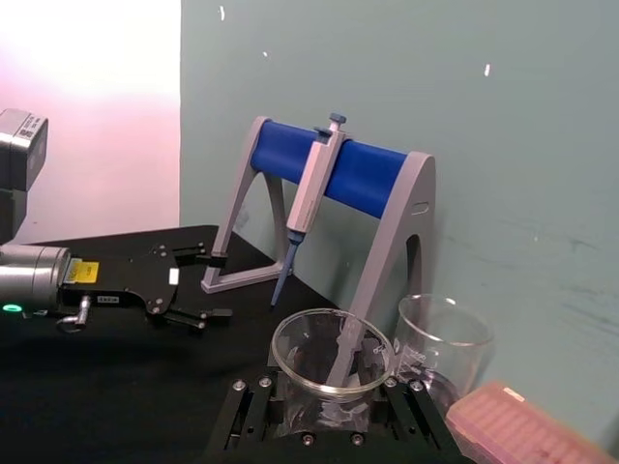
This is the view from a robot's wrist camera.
The camera sees pixel 256,267 at a depth of 707 millimetres.
Looking through the camera, pixel 268,381 is about 139 millimetres away.
With pixel 493,230 set to zero depth, pixel 388,142 sits at 95 millimetres.
Depth-wise, of pixel 426,238 and pixel 103,335, the nearer is pixel 426,238.
The distance of pixel 411,325 from pixel 268,381 is about 256 millimetres.
The distance from the camera to pixel 411,325 is 365 millimetres.
